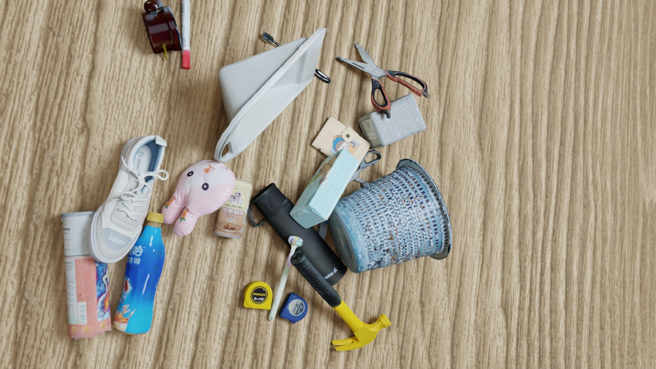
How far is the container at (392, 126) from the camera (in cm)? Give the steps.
Edge pixels: (363, 133), (419, 110)
Real size across the view ≈ 13.9 cm
Apparent size = √((419 - 363)² + (133 - 110)²) = 61 px
Focal length ≈ 470 px
Distance from the camera = focal length · real size / apparent size = 470 · 13.9 / 61 = 107.1 cm
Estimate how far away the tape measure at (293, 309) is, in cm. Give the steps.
Edge pixels: (301, 297), (289, 321)
Real size across the view ≈ 5.7 cm
Apparent size = √((301 - 289)² + (321 - 297)²) = 27 px
Distance from the camera = focal length · real size / apparent size = 470 · 5.7 / 27 = 99.2 cm
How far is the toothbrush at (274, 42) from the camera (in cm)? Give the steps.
Edge pixels: (262, 34), (330, 83)
Real size across the view ≈ 18.3 cm
Apparent size = √((330 - 262)² + (83 - 34)²) = 84 px
Distance from the camera = focal length · real size / apparent size = 470 · 18.3 / 84 = 102.4 cm
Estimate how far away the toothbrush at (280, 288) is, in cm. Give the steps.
Edge pixels: (295, 236), (272, 320)
Real size across the view ≈ 17.8 cm
Apparent size = √((295 - 272)² + (320 - 236)²) = 87 px
Distance from the camera = focal length · real size / apparent size = 470 · 17.8 / 87 = 96.2 cm
